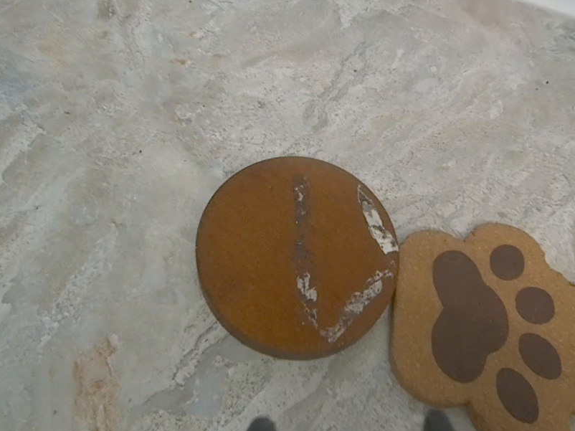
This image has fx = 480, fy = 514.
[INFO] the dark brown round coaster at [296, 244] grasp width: 0.107 metres.
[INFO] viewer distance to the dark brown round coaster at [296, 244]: 0.259 metres.
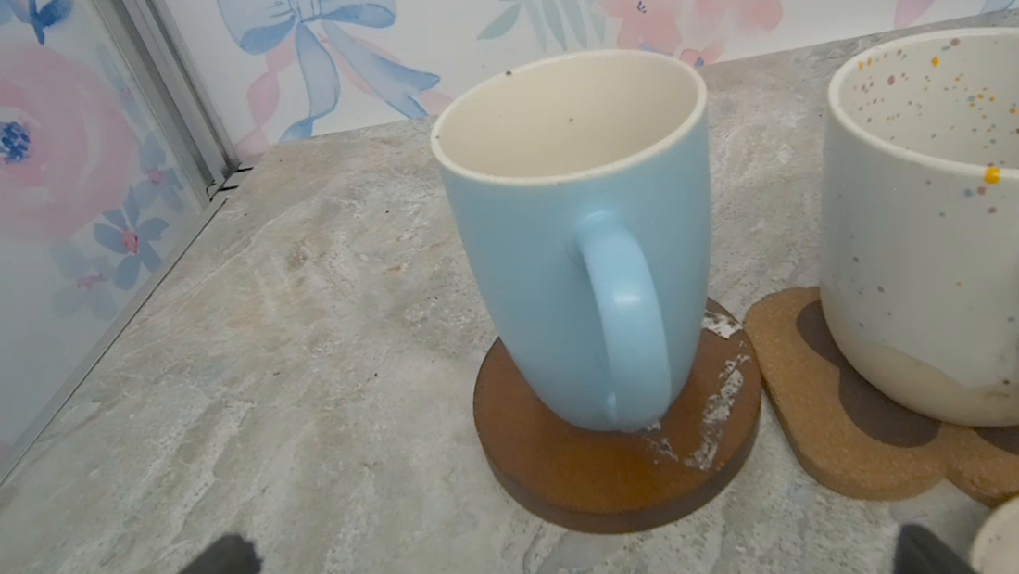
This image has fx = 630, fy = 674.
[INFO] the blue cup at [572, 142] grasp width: 0.071 metres.
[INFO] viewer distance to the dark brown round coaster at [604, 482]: 0.204 metres.
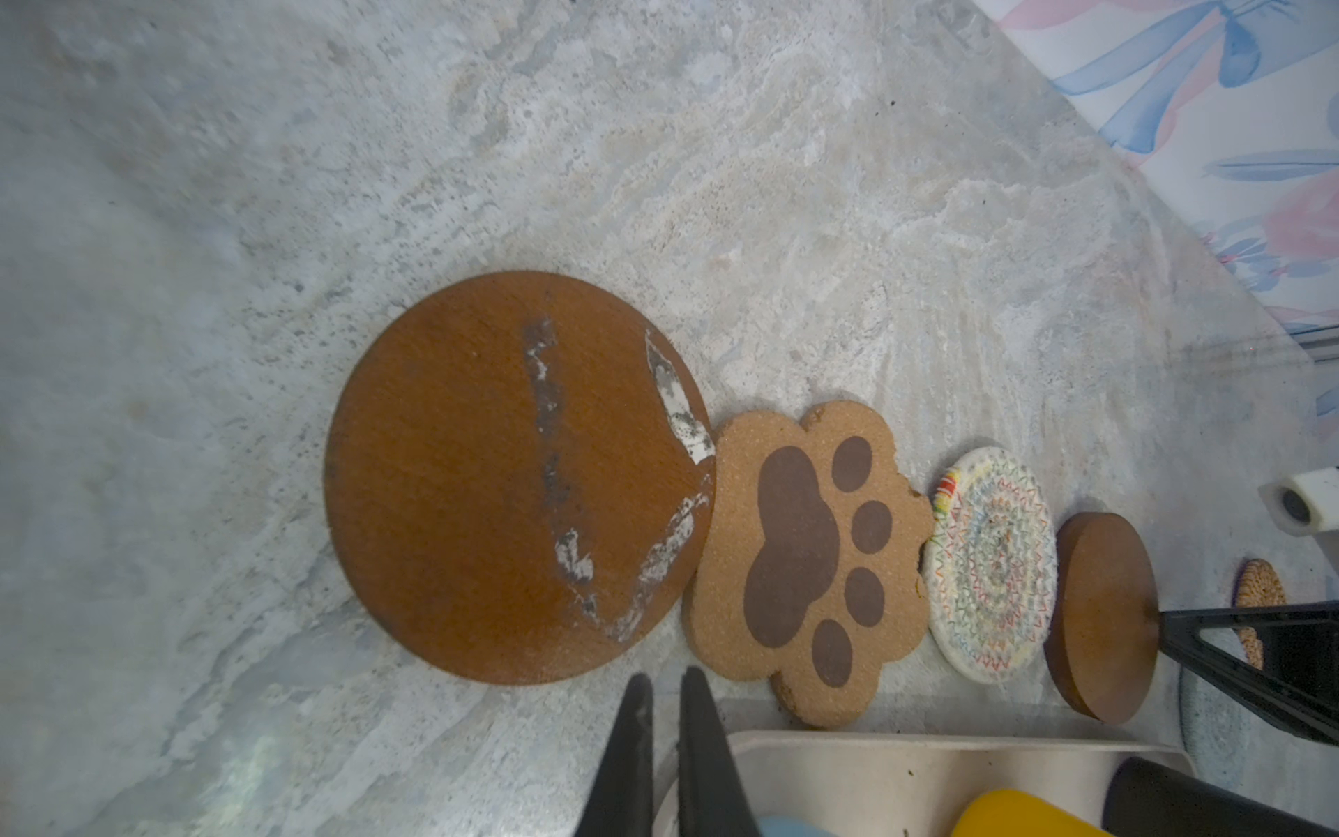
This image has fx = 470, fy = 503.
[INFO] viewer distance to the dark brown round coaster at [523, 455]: 0.129 metres.
